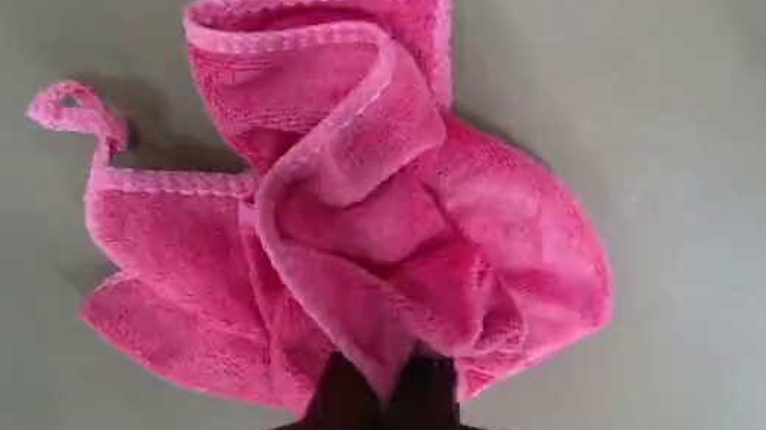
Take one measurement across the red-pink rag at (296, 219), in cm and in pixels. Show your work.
Physical size: about 13.1 cm
Endpoints: (97, 331), (468, 125)
Apparent size = sqrt((468 - 97)^2 + (331 - 125)^2) = 424 px
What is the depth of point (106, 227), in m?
0.159
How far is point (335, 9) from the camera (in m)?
0.140
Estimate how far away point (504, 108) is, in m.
0.166
